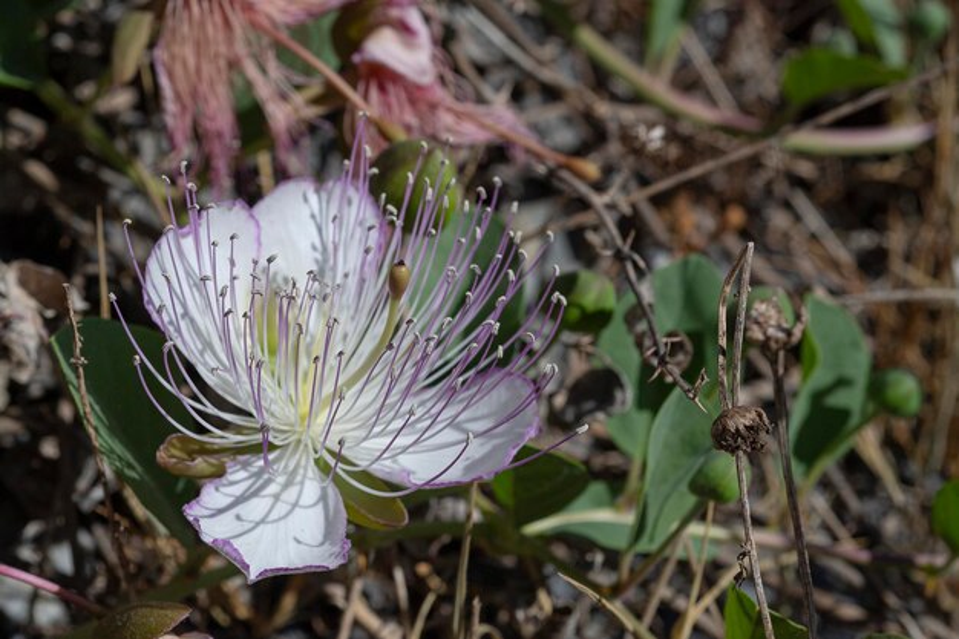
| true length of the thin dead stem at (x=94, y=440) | 5 centimetres |
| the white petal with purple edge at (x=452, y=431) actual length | 3 centimetres |
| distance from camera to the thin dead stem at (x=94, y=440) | 28 centimetres |
